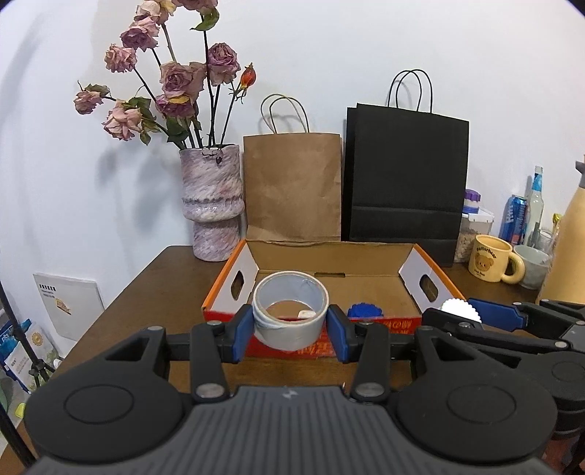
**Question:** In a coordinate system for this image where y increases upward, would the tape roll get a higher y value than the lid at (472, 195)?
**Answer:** no

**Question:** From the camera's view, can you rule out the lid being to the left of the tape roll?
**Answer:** yes

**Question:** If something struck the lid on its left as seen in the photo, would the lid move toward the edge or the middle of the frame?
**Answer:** the edge

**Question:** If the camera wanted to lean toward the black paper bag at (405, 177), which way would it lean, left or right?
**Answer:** right

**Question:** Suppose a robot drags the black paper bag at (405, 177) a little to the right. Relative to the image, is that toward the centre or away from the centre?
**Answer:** away from the centre

